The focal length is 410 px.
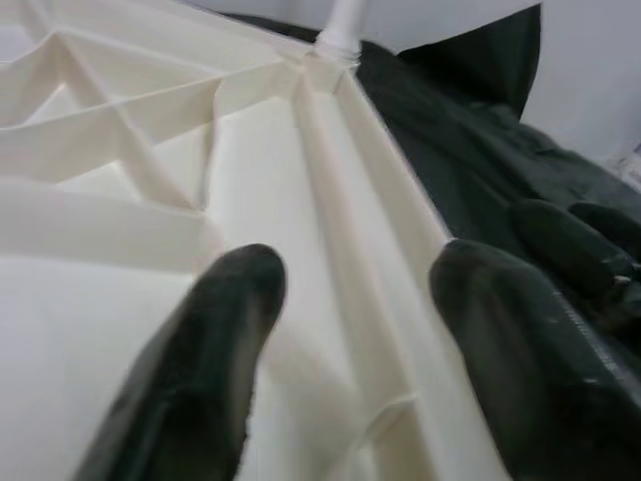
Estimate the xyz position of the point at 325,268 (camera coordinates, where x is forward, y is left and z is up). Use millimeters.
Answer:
(154, 0, -10)

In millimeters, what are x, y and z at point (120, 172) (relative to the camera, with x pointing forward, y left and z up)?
(157, 79, 26)

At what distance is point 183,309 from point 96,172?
0.368 feet

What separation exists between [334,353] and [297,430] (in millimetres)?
27

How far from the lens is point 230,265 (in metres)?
0.082

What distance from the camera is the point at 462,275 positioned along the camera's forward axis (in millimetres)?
85

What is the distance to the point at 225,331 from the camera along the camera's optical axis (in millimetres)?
65

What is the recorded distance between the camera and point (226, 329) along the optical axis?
0.066m

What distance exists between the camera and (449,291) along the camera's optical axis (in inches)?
3.57

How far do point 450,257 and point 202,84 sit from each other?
151 millimetres

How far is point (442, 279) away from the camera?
0.312 ft

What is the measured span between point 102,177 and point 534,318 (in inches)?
5.90

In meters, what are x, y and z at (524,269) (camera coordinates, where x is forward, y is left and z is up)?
(0.078, -0.038, -0.005)

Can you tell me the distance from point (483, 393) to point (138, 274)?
4.19 inches

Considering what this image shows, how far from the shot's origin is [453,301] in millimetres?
88

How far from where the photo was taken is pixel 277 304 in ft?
0.311

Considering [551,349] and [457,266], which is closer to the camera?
[551,349]

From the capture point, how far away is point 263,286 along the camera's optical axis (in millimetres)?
84

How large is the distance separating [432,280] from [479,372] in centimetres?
3.0

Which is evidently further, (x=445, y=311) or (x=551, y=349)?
(x=445, y=311)
